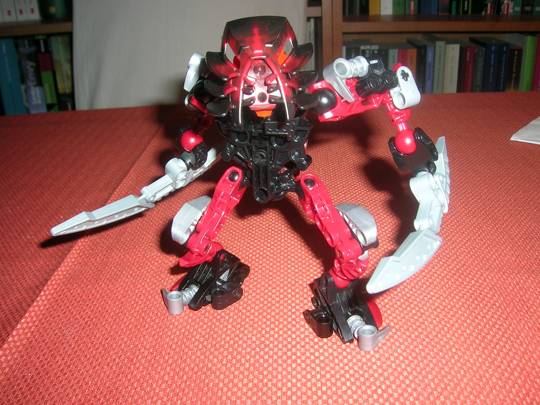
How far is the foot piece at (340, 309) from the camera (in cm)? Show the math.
Opposite edges: (303, 314), (380, 314)
True size ≈ 3.3 cm
Apparent size = 380 - 303 = 77 px
Focal length ≈ 550 px
Distance = focal length · true size / apparent size = 550 · 3.3 / 77 = 23.6 cm
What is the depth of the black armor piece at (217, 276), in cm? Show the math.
Opposite edges: (188, 304), (248, 266)
True size ≈ 3.3 cm
Apparent size = √((248 - 188)² + (304 - 266)²) = 71 px
Distance = focal length · true size / apparent size = 550 · 3.3 / 71 = 25.6 cm
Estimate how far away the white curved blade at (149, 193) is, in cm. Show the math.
Opposite edges: (61, 235), (214, 147)
True size ≈ 8.6 cm
Apparent size = √((214 - 61)² + (235 - 147)²) = 177 px
Distance = focal length · true size / apparent size = 550 · 8.6 / 177 = 26.7 cm
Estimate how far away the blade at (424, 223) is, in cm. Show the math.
Opposite edges: (444, 136), (379, 292)
True size ≈ 6.7 cm
Apparent size = √((444 - 379)² + (292 - 136)²) = 169 px
Distance = focal length · true size / apparent size = 550 · 6.7 / 169 = 21.8 cm
